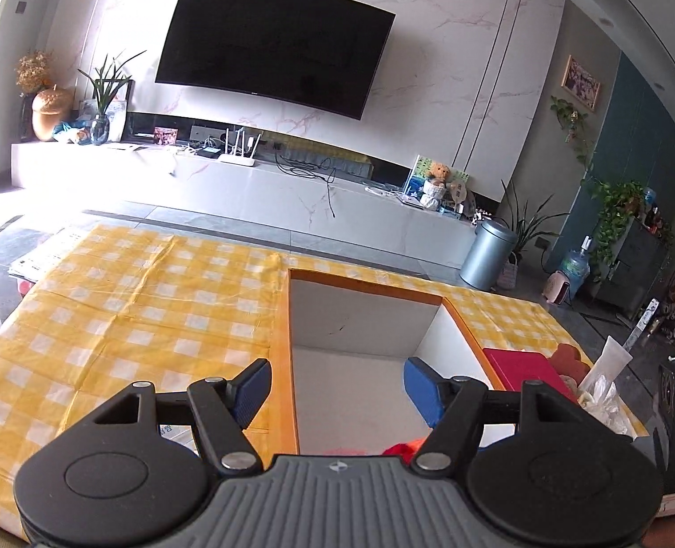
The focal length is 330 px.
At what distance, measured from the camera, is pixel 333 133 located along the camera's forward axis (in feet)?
5.779

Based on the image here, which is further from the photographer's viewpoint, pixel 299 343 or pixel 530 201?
pixel 530 201

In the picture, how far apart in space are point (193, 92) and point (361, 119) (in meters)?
0.963

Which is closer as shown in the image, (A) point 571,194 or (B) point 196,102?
(B) point 196,102

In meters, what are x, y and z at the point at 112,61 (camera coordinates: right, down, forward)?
(-1.298, -1.257, 1.296)

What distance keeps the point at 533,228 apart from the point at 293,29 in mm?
1941

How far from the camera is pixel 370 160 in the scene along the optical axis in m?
1.891

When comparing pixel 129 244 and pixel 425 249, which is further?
pixel 425 249

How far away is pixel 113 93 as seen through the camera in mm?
1312

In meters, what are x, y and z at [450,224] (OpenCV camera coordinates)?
(0.660, -0.294, 1.864)

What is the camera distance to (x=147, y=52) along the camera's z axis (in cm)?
133.5

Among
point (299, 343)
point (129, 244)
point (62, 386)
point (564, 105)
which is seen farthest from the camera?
point (564, 105)

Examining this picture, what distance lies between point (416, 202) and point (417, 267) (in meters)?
0.394

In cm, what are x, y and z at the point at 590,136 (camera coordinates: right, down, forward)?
(196.6, -110.2, 187.0)

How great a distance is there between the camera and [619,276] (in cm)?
219.7

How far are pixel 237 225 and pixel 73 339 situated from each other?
1.379m

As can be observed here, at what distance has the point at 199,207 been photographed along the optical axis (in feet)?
5.335

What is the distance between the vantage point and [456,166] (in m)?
1.928

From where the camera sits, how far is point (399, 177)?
196.3 cm

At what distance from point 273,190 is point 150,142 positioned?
0.823m

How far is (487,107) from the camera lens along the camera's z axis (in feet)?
5.724

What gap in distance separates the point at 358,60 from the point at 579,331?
215.3 centimetres

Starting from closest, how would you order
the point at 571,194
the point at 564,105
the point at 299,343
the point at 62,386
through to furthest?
the point at 62,386 < the point at 299,343 < the point at 564,105 < the point at 571,194
